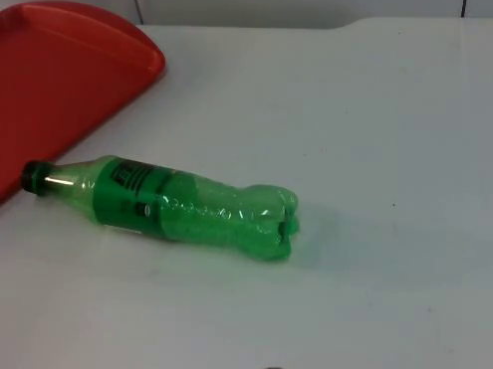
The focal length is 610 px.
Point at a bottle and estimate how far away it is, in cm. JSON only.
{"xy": [151, 200], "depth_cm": 46.7}
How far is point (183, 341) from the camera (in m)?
0.45
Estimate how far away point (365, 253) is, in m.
0.49
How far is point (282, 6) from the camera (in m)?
0.73
